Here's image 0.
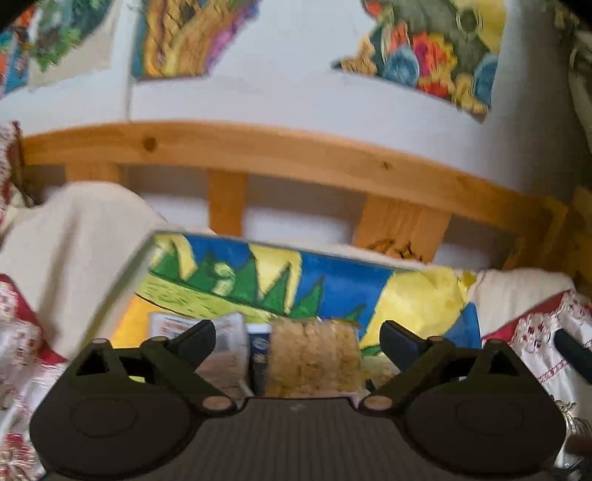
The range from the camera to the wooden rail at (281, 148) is 28.4cm.
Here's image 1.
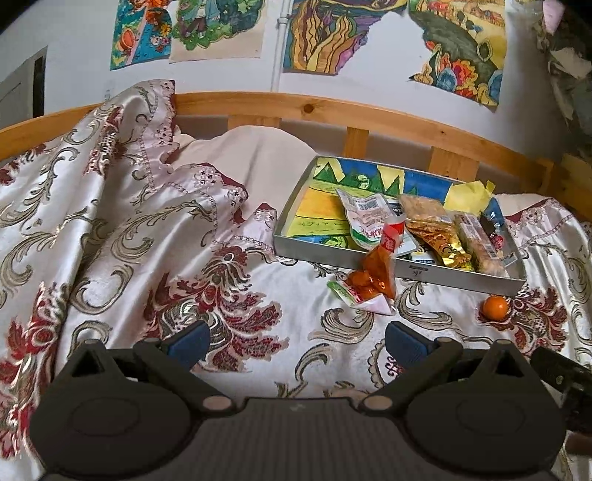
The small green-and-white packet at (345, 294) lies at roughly 29.8cm from the camera.
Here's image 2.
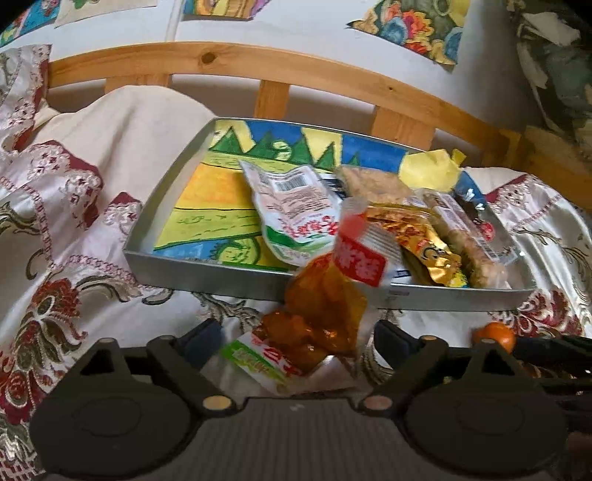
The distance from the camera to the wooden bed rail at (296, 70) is 33.8cm.
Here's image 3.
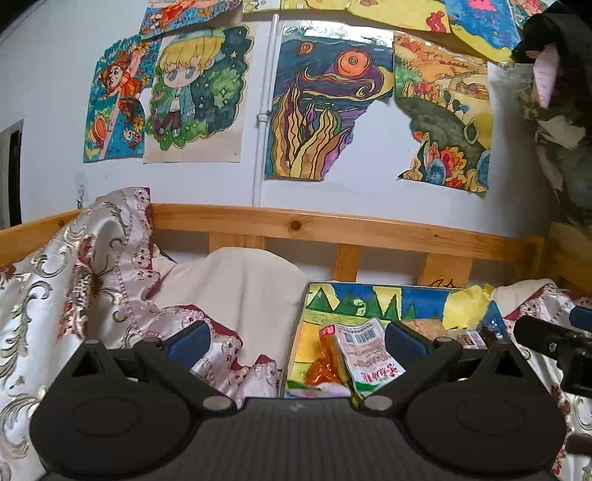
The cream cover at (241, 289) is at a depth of 44.6cm.
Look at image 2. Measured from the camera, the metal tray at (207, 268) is 16.9cm away.
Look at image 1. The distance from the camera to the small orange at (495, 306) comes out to 26.0cm.
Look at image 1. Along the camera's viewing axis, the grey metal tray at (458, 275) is 29.9cm out.
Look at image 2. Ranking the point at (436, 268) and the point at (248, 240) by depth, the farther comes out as the point at (248, 240).
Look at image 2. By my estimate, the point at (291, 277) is 16.9cm from the camera.
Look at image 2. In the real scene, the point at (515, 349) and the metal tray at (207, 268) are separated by 23.5cm, point to point.
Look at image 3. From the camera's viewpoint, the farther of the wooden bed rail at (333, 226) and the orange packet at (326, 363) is the wooden bed rail.
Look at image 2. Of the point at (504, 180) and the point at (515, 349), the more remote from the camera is the point at (504, 180).
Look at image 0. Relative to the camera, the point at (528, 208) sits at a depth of 29.3cm.
